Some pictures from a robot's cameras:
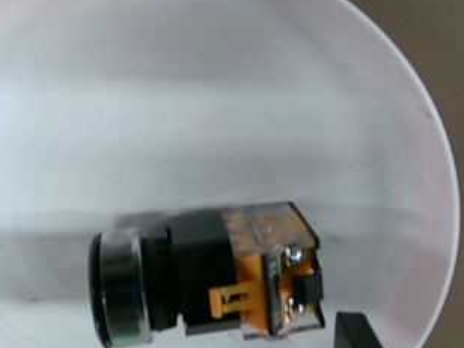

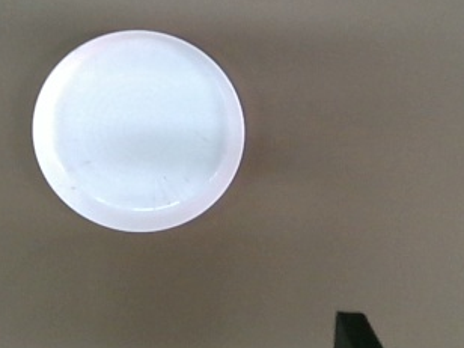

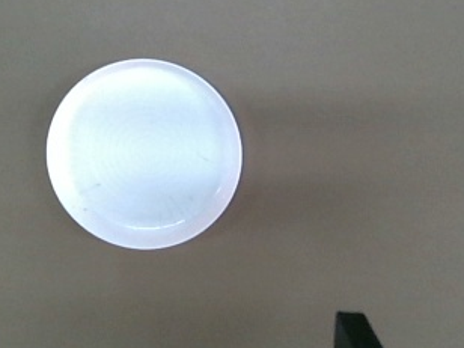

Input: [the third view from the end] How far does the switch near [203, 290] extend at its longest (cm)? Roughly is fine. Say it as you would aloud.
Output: seven centimetres
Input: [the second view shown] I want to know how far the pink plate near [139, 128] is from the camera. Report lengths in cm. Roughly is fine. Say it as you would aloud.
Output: fifty-three centimetres
